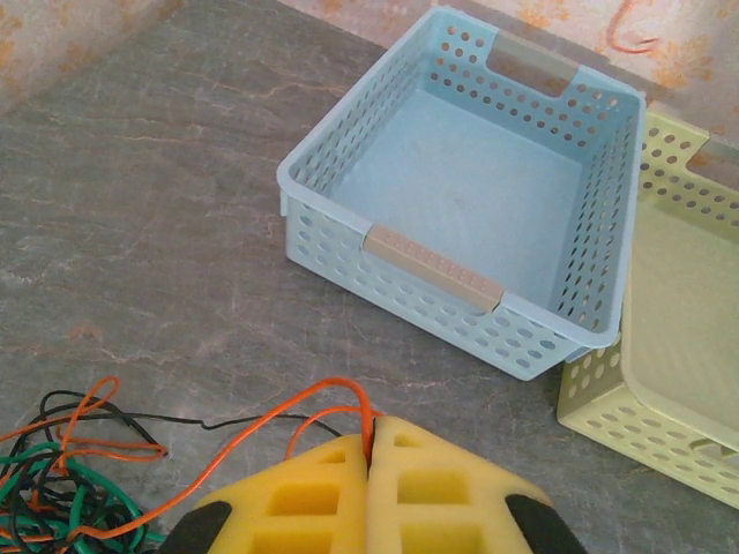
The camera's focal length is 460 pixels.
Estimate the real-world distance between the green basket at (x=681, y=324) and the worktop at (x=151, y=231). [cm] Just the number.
41.8
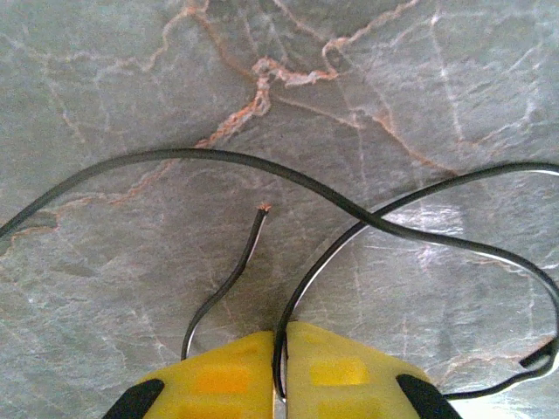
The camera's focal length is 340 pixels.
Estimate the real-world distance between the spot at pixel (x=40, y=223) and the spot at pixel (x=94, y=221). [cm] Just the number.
1.2
